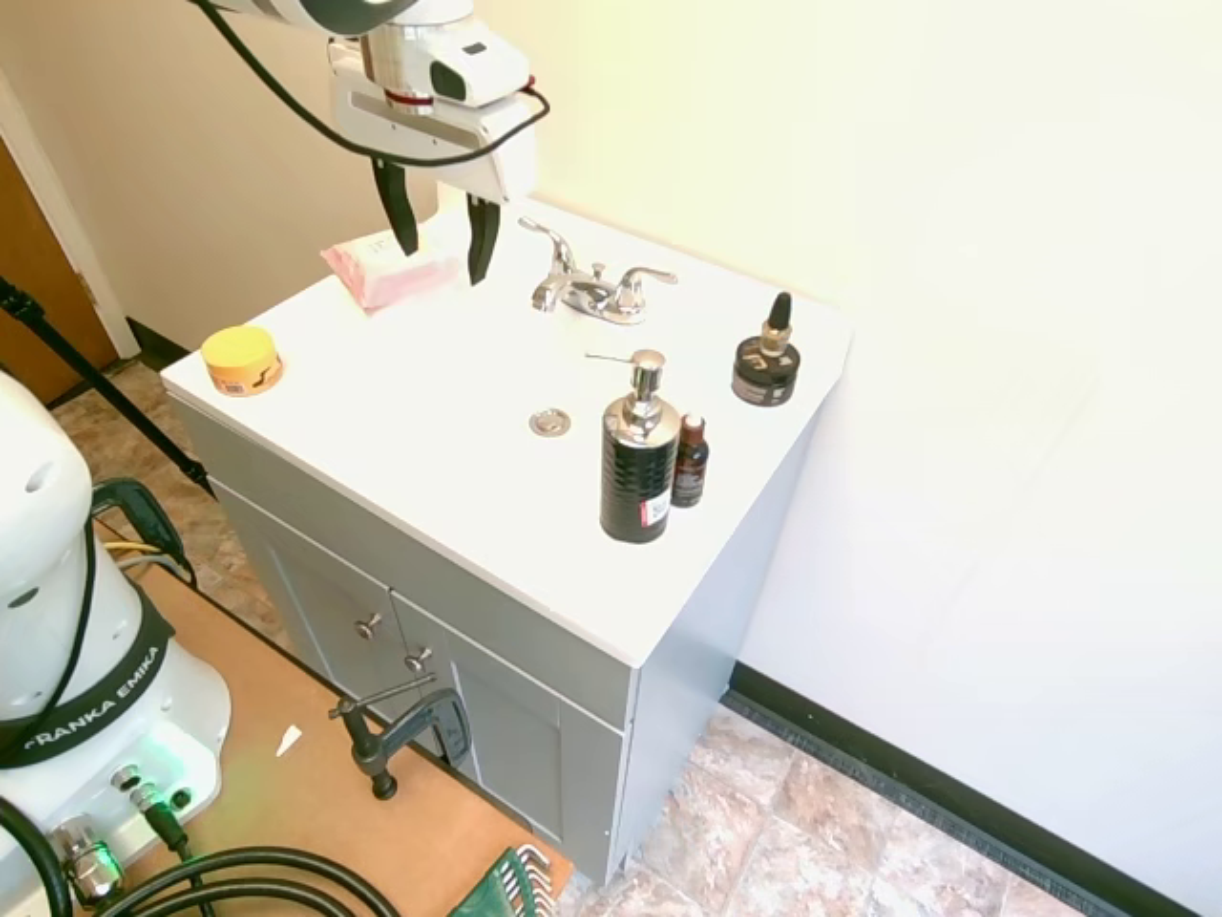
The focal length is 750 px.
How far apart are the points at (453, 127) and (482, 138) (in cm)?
3.1
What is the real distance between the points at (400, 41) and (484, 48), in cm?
6.0
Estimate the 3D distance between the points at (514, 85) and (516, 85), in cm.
0.3
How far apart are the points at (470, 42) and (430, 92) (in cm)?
5.1
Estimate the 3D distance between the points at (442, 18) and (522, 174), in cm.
11.9
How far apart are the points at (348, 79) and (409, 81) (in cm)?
9.8
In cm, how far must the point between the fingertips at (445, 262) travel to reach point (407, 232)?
4.5
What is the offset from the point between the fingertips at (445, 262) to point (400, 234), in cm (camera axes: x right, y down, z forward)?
-4.3, -2.6, -0.5
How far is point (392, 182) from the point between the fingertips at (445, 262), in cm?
8.4
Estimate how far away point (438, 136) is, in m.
0.606
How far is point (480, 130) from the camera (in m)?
0.579
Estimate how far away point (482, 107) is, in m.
0.556
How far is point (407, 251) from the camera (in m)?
0.724
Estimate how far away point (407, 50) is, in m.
0.545
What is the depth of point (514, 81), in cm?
56.4
